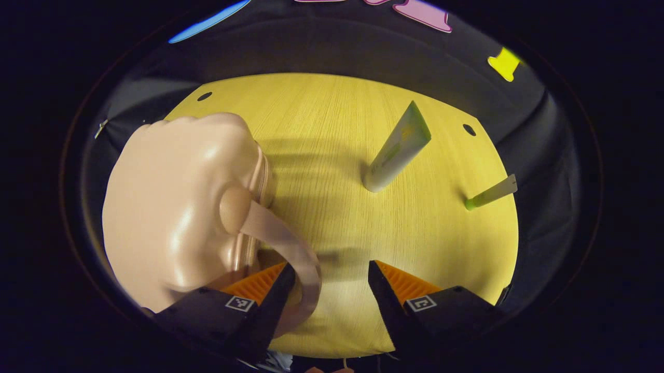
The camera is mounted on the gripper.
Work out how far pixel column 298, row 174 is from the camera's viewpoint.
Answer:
about 9.4 inches
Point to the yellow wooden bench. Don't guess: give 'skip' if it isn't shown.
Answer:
column 332, row 217
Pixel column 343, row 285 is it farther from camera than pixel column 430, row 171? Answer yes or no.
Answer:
no
